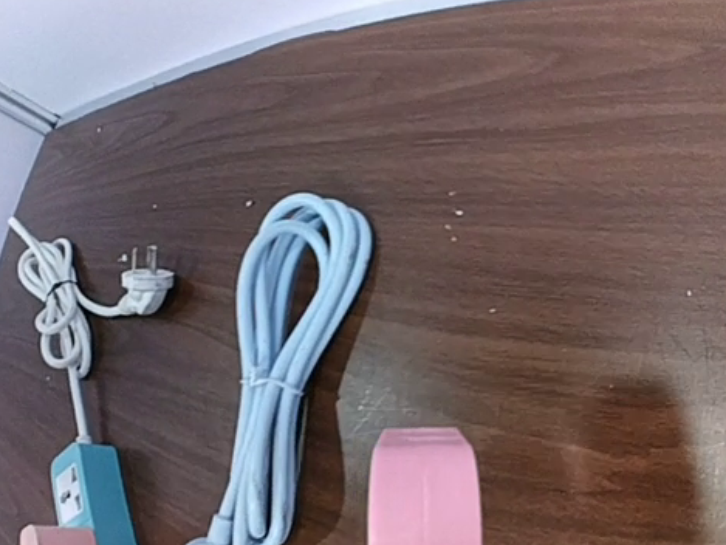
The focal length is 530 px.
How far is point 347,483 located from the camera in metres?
0.226

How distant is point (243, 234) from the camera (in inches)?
12.53

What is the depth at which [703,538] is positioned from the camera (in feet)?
0.466

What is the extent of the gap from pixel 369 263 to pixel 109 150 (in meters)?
0.364

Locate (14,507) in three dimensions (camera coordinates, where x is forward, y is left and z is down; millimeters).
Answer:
(395, 341, 217)

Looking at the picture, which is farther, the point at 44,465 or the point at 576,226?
the point at 44,465

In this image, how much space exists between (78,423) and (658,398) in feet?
1.201

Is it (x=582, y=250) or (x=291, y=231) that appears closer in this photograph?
(x=582, y=250)

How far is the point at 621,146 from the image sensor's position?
0.209 meters

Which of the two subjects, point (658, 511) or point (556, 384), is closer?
point (658, 511)

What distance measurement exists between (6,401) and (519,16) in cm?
57.3

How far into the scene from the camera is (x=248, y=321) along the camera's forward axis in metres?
0.252

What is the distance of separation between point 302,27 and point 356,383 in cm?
27.5

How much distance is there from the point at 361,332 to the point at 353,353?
0.036 ft

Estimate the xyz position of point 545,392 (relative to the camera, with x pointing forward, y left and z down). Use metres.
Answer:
(0.194, -0.071, 0.047)

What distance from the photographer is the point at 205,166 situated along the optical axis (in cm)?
36.9

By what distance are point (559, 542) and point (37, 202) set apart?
648 millimetres

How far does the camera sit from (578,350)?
0.192 meters

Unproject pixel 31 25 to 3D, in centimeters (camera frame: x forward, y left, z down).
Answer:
(44.0, 35.4, -26.0)

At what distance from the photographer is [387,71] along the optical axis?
30.2cm

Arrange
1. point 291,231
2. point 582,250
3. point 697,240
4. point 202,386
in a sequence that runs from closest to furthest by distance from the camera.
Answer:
point 697,240
point 582,250
point 291,231
point 202,386

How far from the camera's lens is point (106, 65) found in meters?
0.497

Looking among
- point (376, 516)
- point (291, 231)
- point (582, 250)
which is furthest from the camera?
point (291, 231)
